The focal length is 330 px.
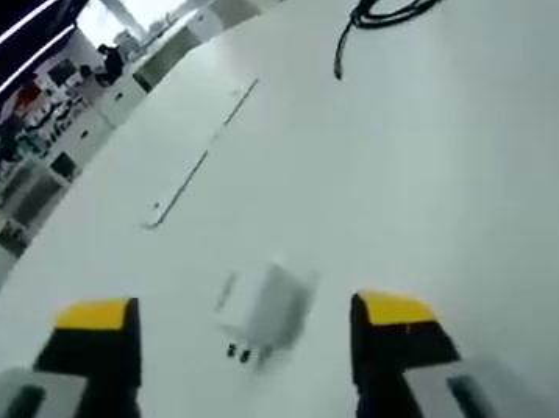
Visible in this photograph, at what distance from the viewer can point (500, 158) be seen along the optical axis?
183 mm

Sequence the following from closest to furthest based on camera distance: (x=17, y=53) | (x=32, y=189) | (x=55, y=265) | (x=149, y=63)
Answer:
1. (x=55, y=265)
2. (x=32, y=189)
3. (x=149, y=63)
4. (x=17, y=53)

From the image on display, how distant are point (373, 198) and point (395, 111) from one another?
96mm

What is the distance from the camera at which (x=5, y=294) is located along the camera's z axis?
0.590 metres

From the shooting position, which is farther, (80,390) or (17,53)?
(17,53)

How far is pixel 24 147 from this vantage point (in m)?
4.535

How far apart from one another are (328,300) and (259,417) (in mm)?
86

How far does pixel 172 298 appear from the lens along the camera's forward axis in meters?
0.282

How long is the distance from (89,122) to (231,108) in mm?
2188

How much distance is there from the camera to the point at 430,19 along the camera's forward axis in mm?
328

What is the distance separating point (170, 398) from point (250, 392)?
7.0 centimetres

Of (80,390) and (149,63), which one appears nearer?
(80,390)

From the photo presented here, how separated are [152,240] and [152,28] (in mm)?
6065

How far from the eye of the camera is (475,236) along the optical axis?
6.62 inches

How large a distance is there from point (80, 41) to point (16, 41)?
149.5 centimetres

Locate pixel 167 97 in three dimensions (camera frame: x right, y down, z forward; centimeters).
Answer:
(-29.6, -29.2, 79.9)

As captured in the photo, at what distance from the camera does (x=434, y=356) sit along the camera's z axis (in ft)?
0.252

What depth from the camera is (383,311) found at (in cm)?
10.2

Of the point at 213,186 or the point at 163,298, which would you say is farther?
the point at 213,186

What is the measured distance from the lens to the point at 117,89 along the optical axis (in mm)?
2332

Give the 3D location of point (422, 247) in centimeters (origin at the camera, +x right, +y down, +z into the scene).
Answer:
(8.7, 2.6, 18.7)

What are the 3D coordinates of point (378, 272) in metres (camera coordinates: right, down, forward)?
(0.061, 0.040, 0.195)

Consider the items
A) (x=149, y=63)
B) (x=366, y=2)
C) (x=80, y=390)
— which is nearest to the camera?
(x=80, y=390)
